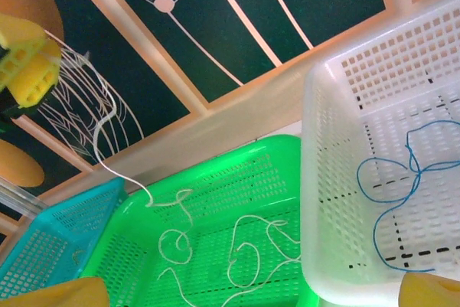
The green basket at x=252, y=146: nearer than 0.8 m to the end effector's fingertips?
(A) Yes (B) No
(A)

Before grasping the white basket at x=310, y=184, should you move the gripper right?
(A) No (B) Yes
(B)

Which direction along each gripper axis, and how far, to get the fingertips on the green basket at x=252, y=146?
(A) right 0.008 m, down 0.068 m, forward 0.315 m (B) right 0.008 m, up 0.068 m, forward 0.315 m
(A)

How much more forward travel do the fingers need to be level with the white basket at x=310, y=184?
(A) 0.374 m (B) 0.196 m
(B)

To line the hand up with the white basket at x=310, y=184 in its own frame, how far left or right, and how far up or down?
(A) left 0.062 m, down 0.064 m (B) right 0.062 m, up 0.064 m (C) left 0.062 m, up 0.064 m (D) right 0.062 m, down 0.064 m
(D)

